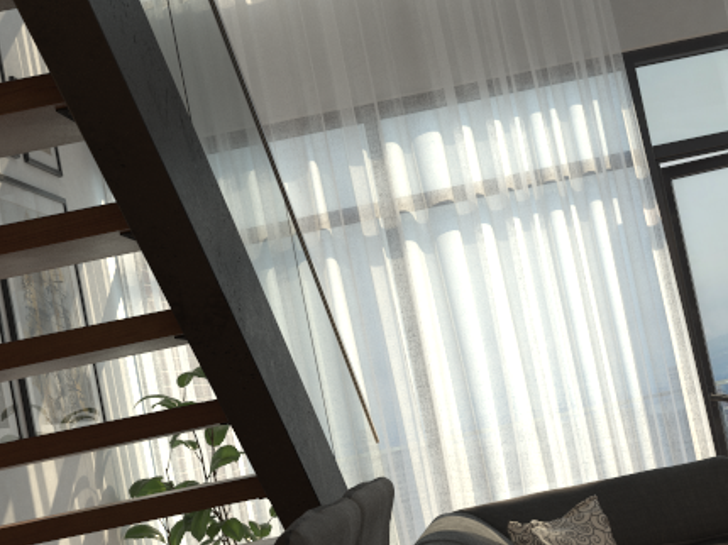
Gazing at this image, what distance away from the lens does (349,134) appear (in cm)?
653

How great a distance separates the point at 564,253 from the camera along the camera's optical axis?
653 cm

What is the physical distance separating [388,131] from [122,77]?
173 inches

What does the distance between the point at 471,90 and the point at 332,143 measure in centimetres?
66

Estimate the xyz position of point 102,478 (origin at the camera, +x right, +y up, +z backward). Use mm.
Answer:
(-1000, -795, -5934)

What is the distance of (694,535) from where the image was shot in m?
4.63

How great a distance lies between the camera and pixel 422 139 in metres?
6.65

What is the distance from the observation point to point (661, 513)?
4.68m

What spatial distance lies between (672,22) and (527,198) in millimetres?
1046

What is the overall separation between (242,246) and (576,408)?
372 centimetres

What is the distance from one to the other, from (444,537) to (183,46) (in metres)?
1.65

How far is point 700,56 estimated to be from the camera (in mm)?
6701

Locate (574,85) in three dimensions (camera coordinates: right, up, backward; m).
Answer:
(0.93, 0.83, -6.57)

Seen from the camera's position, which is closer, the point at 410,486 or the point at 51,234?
the point at 51,234

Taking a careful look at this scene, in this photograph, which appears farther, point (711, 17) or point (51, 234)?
point (711, 17)

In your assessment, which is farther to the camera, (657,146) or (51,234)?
(657,146)

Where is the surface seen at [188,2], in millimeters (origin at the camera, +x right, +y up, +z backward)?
(-365, 568, -3235)

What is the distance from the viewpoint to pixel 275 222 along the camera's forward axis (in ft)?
12.4

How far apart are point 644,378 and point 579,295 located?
466 mm

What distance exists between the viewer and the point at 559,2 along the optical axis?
660 cm

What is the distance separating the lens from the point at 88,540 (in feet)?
18.4
